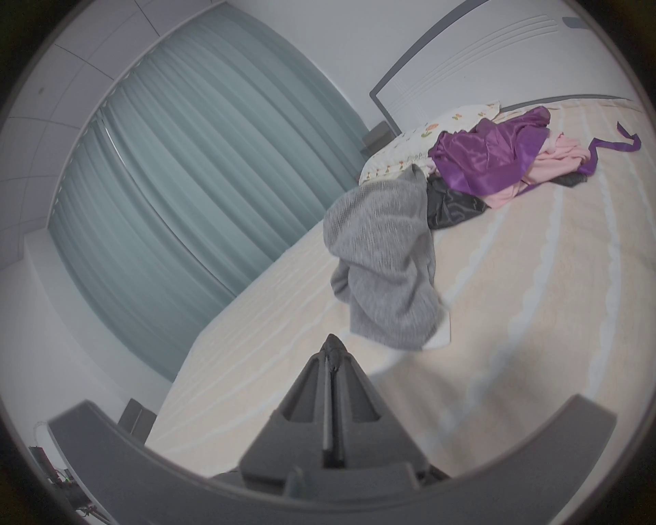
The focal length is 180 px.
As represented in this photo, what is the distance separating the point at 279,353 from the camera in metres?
0.281

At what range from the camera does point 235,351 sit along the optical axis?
41.0cm

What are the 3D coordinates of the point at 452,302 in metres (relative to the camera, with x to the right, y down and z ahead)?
(0.126, 0.040, 0.152)

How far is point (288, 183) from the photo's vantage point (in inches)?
47.24

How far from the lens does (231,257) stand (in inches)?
49.26

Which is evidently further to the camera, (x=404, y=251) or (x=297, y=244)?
(x=297, y=244)

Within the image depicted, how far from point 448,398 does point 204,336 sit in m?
1.182

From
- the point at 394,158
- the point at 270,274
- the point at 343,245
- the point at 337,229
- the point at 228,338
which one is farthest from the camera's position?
the point at 270,274

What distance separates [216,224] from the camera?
115.9 cm

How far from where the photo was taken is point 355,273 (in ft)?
0.607

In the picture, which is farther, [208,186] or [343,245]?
[208,186]

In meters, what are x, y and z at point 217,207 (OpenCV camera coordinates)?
(-0.802, -0.402, 1.127)

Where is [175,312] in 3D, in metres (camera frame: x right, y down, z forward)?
(-1.366, 0.444, 1.252)

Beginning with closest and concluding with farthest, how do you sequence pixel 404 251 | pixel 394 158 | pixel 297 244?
pixel 404 251, pixel 394 158, pixel 297 244

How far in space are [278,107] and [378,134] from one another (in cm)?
76.9

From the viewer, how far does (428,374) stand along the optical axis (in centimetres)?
11.8

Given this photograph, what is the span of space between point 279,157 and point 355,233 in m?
1.237

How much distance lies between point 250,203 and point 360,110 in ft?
3.620

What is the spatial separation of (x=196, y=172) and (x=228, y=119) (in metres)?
0.454

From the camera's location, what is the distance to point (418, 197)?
23.3 centimetres

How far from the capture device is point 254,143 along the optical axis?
3.474 feet

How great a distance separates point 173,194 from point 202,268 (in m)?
0.614

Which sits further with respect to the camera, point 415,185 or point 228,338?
point 228,338
